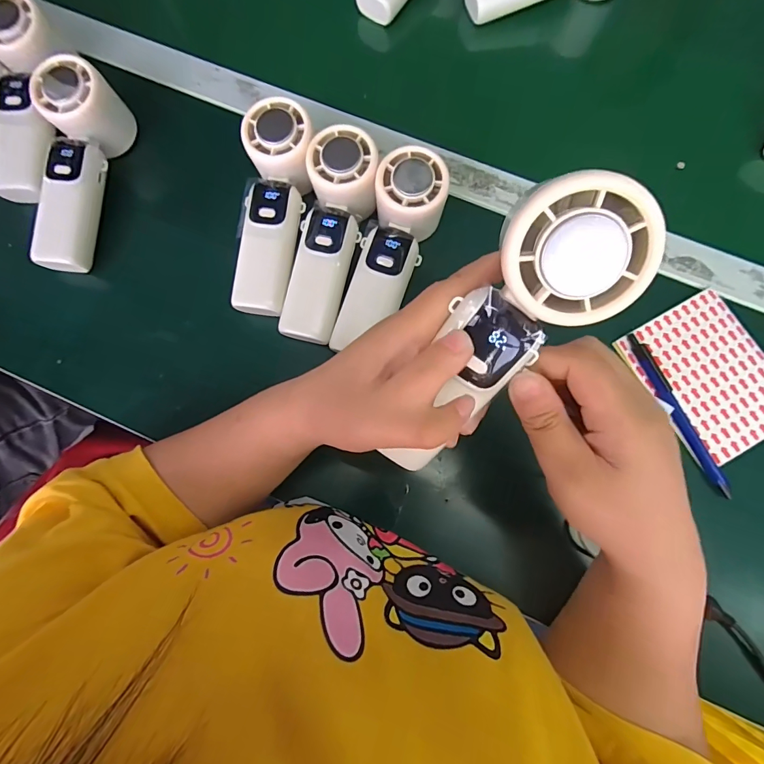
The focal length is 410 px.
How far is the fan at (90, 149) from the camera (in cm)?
34.0
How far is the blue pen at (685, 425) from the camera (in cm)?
31.7
